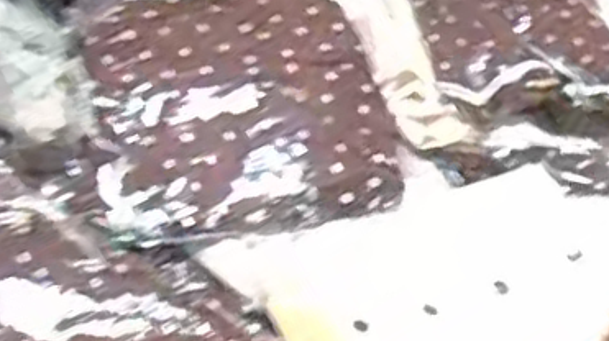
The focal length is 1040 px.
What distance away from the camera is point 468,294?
0.825 m

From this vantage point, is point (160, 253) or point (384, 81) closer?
point (160, 253)

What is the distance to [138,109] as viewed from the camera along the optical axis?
34.66 inches

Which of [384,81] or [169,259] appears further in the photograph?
[384,81]

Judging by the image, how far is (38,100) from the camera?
0.965 metres

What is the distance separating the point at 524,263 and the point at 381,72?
0.712 feet

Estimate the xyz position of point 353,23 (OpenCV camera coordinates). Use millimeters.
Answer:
(45, -135, 951)

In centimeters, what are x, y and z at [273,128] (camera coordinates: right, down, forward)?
(-2.6, -3.5, 87.1)

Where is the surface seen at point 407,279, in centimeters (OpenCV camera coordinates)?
(8.2, 8.7, 82.8)

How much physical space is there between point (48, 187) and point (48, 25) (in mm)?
261

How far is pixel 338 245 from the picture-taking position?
2.780 feet

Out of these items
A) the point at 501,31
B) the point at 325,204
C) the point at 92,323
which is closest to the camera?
the point at 92,323

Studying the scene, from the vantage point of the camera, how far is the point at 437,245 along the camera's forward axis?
85.0cm

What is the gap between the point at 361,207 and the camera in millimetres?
864

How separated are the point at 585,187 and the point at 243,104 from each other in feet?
0.974

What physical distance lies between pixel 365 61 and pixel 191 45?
6.16 inches

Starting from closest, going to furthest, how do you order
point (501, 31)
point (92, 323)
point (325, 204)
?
1. point (92, 323)
2. point (325, 204)
3. point (501, 31)

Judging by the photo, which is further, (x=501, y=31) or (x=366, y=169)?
(x=501, y=31)

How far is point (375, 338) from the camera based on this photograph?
0.794 m

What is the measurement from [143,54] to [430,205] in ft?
0.931

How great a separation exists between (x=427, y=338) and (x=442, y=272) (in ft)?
0.197

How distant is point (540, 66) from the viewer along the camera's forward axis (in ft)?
3.131

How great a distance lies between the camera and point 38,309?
769mm
